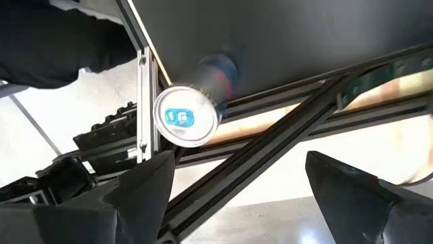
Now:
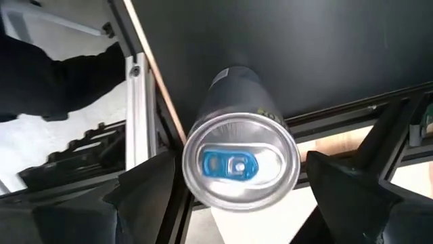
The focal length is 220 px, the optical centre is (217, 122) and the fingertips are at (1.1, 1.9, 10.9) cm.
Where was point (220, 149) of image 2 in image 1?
[174, 107]
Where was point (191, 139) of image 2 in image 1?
[158, 101]
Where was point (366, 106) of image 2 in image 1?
[317, 80]
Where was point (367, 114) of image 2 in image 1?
[319, 87]
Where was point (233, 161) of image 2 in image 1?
[180, 115]
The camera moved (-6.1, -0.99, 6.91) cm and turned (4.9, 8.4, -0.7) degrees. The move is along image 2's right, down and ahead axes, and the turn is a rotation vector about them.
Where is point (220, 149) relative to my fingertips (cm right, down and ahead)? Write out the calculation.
Match in image 1: (174, 107)
Lens distortion: small
Corrected for the turn = (174, 107) rotated by (-4.9, -8.4, 0.7) degrees = (139, 125)
Disparity in x = 139 - 220 = -81 px
Pixels from centre = 139 - 217 = -78 px
Depth = (focal length × move right - pixels from centre × move ahead) / disparity = (220 × (-6.1) - (-78) × 6.91) / (-81) = (-1342 - (-538.98)) / (-81) = -803.02 / (-81) = 9.9 cm
Right of the camera = (x - centre x) × depth / focal length = (220 - 217) × 9.9 / 220 = 0.1 cm
Down from the camera = (y - centre y) × depth / focal length = (149 - 122) × 9.9 / 220 = 1.2 cm
From the fingertips = (right, down, depth) - fingertips = (0.1, 1.2, 9.9) - (1.1, 1.9, 10.9) = (-1.0, -0.7, -1.0) cm
Would closing now pinch that exact spot? yes
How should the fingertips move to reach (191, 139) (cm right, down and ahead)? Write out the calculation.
Match in image 1: (158, 101)
Lens distortion: small
Corrected for the turn = (158, 101) rotated by (-4.9, -8.4, 0.7) degrees = (122, 118)
Disparity in x = 122 - 191 = -69 px
Pixels from centre = 122 - 217 = -95 px
Depth = (focal length × move right - pixels from centre × move ahead) / disparity = (220 × (-6.1) - (-95) × 6.91) / (-69) = (-1342 - (-656.45)) / (-69) = -685.55 / (-69) = 9.9 cm
Right of the camera = (x - centre x) × depth / focal length = (191 - 217) × 9.9 / 220 = -1.2 cm
Down from the camera = (y - centre y) × depth / focal length = (139 - 122) × 9.9 / 220 = 0.8 cm
From the fingertips = (right, down, depth) - fingertips = (-1.2, 0.8, 9.9) - (1.1, 1.9, 10.9) = (-2.3, -1.1, -1.0) cm
Would closing now pinch that exact spot? maybe
